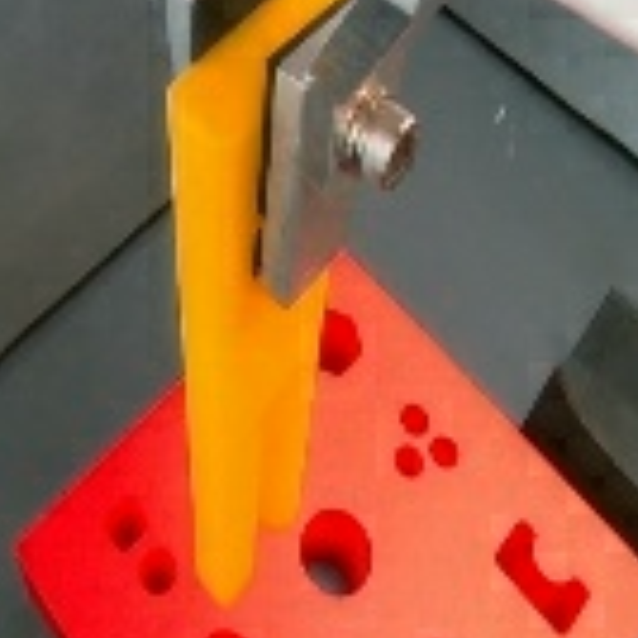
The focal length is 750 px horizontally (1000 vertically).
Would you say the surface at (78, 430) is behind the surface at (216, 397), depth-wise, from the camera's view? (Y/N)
Y
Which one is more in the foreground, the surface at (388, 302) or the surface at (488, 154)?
the surface at (388, 302)
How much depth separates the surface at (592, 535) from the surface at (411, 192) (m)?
0.161m
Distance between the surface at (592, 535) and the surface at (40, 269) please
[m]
0.333m
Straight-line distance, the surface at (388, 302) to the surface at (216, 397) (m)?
0.277m
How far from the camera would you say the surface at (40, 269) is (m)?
0.450m
